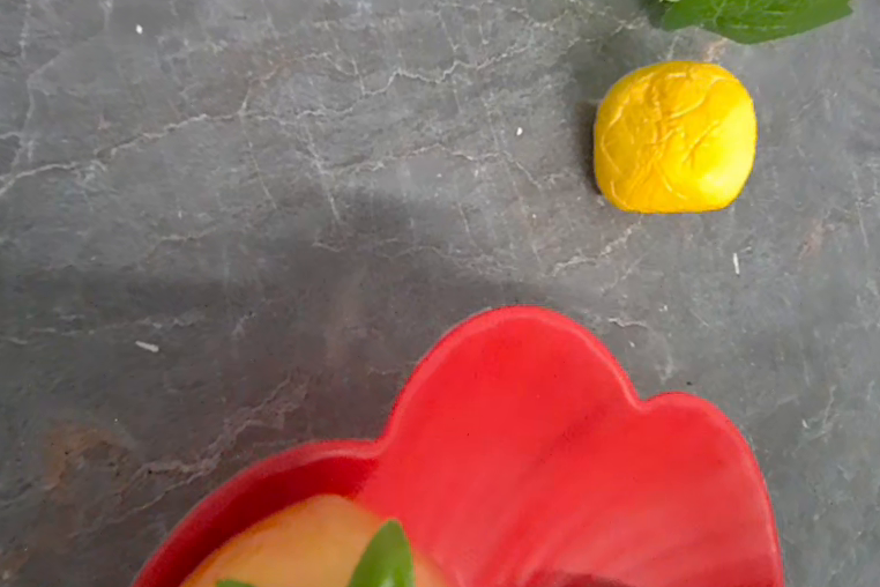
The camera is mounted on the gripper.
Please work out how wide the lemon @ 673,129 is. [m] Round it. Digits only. 0.05
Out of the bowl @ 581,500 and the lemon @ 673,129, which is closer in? bowl
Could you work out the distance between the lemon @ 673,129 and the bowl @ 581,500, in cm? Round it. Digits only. 12
